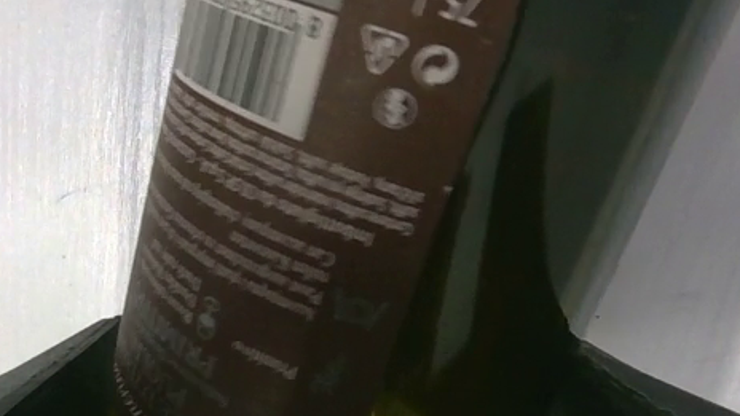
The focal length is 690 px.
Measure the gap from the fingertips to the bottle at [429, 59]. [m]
0.087 meters.

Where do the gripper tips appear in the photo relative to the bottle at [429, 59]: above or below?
Below.

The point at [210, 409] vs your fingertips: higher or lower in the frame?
Lower.

